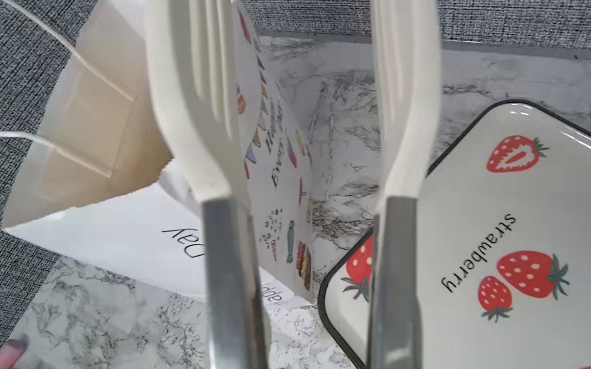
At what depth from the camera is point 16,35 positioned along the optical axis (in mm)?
578

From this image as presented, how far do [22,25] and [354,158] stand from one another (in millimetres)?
546

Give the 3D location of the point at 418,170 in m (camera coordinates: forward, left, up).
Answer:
(0.067, -0.025, 0.003)

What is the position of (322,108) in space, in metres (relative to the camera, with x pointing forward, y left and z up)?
(0.548, -0.045, 0.110)

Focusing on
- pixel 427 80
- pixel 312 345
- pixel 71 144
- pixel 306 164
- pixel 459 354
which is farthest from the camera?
pixel 306 164

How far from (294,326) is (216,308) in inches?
14.31

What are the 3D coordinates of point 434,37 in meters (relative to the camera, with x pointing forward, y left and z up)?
(0.070, -0.029, 0.028)

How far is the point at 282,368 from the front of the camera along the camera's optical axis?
0.385m

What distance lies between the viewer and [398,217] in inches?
2.61

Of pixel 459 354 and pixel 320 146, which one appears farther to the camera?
pixel 320 146

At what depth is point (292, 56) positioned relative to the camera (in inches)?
24.82

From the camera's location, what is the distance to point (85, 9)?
0.650 meters

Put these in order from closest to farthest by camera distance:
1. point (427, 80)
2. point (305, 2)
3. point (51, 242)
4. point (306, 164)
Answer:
1. point (427, 80)
2. point (51, 242)
3. point (306, 164)
4. point (305, 2)

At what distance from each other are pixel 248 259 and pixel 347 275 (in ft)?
1.137

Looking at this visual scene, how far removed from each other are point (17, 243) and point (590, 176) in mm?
844

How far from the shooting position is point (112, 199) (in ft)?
0.678

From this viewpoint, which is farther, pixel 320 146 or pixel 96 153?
pixel 320 146

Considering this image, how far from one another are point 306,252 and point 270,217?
0.386 ft

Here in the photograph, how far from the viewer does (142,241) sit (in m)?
0.248

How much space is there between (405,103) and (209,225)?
0.046 metres

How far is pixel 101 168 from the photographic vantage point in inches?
11.70

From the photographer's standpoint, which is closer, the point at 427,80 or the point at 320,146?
the point at 427,80

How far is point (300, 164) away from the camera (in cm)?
39.2
